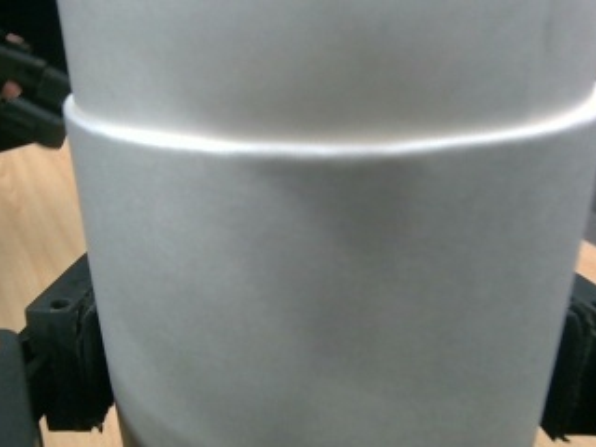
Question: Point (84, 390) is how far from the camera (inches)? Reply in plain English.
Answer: Point (84, 390) appears at a camera distance of 3in.

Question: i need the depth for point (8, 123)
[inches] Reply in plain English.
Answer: Point (8, 123) is at a depth of 10in.

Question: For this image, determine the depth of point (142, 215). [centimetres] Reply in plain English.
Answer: Point (142, 215) lies at roughly 5cm from the camera.

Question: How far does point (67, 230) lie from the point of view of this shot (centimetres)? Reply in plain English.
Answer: The distance from the camera to point (67, 230) is 40cm.

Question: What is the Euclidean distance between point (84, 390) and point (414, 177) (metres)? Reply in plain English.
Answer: The segment joining point (84, 390) and point (414, 177) has a length of 0.06m.

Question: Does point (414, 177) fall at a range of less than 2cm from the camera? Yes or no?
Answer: No

